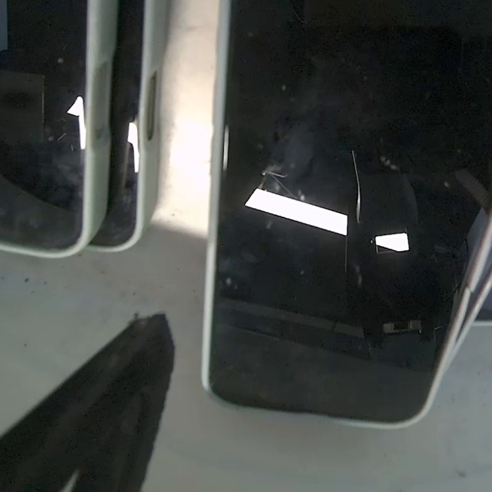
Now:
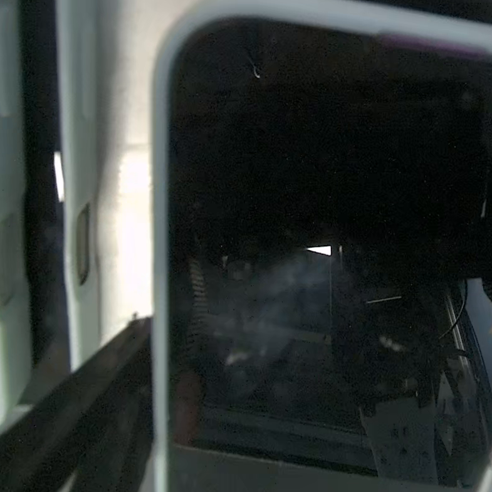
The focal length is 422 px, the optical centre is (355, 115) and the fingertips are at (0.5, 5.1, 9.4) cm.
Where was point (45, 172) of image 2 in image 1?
[131, 35]
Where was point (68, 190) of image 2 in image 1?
[146, 51]
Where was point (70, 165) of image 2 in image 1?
[149, 31]
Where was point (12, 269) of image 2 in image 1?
[102, 112]
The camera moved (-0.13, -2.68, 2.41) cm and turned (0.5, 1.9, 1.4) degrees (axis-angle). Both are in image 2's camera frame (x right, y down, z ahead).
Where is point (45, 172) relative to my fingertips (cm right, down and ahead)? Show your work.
In image 1: (131, 35)
Lens distortion: small, but non-square pixels can throw off triangulation
Depth by eye ≈ 8.1 cm
Right of the camera = (x - centre x) × depth / focal length = (45 - 355) × 8.1 / 422 = -6.0 cm
Down from the camera = (y - centre y) × depth / focal length = (172 - 115) × 8.1 / 422 = 1.1 cm
Offset = (right, down, depth) - fingertips = (-6.0, 1.1, 8.1) - (0.5, 5.1, 9.4) = (-6.5, -4.0, -1.3) cm
Between the fingers? no
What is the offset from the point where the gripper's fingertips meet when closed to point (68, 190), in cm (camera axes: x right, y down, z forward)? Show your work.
In image 1: (146, 51)
Lens distortion: small, but non-square pixels can throw off triangulation
Depth by eye ≈ 8.4 cm
Right of the camera = (x - centre x) × depth / focal length = (68 - 355) × 8.4 / 422 = -5.7 cm
Down from the camera = (y - centre y) × depth / focal length = (190 - 115) × 8.4 / 422 = 1.5 cm
Offset = (right, down, depth) - fingertips = (-5.7, 1.5, 8.4) - (0.5, 5.1, 9.4) = (-6.2, -3.6, -1.0) cm
Between the fingers? no
